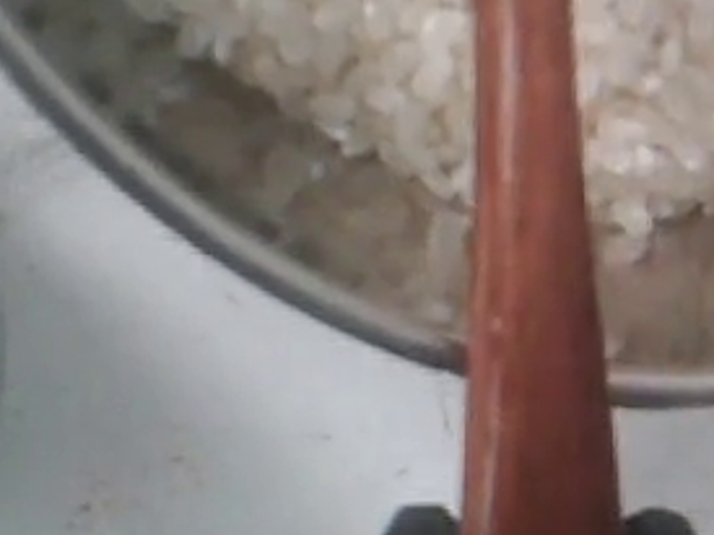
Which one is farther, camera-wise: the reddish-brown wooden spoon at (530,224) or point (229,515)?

I'd go with point (229,515).

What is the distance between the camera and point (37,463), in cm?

Looks like 17.5 centimeters.

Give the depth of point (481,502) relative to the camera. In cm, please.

10.1 centimeters, roughly.

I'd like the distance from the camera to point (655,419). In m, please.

The camera is 0.178 meters from point (655,419).

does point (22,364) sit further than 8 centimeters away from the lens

Yes

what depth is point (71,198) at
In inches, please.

Somewhere near 6.6 inches.

